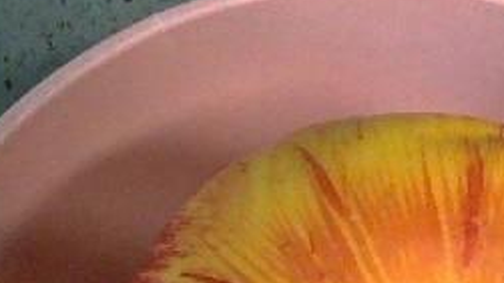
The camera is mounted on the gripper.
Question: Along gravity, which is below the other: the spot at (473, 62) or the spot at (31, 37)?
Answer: the spot at (31, 37)

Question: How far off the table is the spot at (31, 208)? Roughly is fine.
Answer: roughly 5 cm

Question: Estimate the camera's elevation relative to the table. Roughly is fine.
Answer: roughly 15 cm

